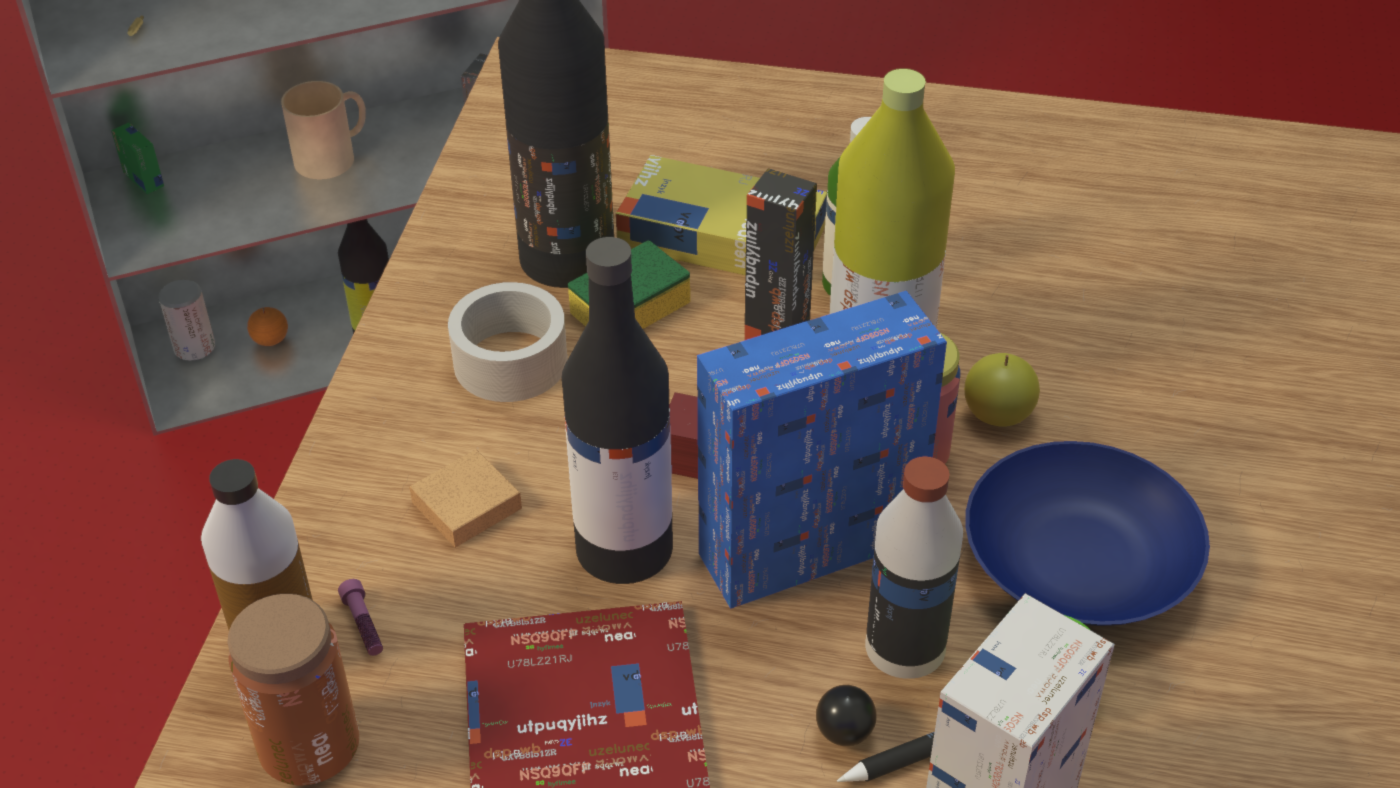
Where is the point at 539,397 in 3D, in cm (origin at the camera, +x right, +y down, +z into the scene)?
(-13.6, 0.3, 152.8)

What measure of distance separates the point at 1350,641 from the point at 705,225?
64.8 centimetres

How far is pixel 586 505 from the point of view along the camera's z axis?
4.374 ft

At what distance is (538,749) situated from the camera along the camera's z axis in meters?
1.267

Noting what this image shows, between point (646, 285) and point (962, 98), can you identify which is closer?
point (646, 285)

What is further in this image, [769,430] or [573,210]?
[573,210]

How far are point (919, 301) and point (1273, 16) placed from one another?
247.9 cm

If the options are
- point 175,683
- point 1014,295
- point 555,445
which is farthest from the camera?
point 175,683

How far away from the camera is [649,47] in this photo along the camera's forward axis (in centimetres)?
353.2

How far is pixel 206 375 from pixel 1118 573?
6.125 feet

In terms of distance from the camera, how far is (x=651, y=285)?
1573 millimetres

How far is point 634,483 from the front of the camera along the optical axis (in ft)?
4.285

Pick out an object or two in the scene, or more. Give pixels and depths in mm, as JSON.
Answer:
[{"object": "box", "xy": [811, 442], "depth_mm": 1273}]

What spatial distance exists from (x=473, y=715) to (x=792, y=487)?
279 mm

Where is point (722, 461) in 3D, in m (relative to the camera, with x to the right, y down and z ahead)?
(0.016, 0.047, 1.271)

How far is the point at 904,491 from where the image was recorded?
1.224m

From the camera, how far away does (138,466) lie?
274.9 cm

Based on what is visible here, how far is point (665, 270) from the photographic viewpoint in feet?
5.207
